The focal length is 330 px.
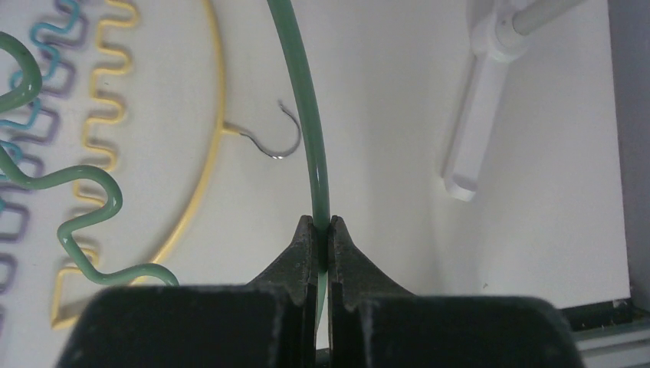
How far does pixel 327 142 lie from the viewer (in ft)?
1.14

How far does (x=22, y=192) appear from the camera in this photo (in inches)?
11.99

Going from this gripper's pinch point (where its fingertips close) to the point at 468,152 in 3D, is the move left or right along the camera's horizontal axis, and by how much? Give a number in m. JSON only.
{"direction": "right", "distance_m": 0.153}

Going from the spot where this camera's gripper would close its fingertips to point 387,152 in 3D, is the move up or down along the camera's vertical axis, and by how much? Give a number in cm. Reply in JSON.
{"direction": "up", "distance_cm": 5.1}

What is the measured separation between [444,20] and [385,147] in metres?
0.16

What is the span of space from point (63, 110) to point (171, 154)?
106 millimetres

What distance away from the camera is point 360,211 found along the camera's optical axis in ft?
1.16

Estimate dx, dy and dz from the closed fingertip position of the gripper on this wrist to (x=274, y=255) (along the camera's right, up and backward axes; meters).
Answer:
(-0.054, -0.057, -0.191)

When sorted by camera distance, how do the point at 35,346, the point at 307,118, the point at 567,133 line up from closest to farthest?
the point at 307,118, the point at 35,346, the point at 567,133

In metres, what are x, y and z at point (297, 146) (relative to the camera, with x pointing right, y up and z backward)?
(-0.031, 0.039, -0.342)

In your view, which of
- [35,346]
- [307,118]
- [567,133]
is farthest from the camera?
[567,133]

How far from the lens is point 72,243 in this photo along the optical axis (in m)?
0.31

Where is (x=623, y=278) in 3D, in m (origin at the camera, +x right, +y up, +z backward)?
(0.365, -0.117, -0.404)

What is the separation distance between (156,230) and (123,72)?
6.16 inches

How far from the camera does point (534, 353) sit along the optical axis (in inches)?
1.21

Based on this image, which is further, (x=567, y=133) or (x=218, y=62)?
(x=567, y=133)

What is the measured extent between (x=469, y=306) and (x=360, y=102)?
33.6cm

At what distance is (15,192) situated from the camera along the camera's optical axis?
0.996 feet

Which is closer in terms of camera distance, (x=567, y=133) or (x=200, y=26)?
(x=200, y=26)

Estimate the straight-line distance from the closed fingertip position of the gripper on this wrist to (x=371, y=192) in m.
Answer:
0.21

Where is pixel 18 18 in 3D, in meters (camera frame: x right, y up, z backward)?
(-0.287, 0.153, -0.304)

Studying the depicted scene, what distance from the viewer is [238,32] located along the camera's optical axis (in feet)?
1.10

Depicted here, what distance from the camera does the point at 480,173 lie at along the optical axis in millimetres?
374

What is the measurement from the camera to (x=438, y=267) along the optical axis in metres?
0.37

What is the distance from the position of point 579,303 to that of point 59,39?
63.0 cm

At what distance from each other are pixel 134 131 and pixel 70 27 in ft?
0.37

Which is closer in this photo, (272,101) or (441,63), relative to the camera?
(272,101)
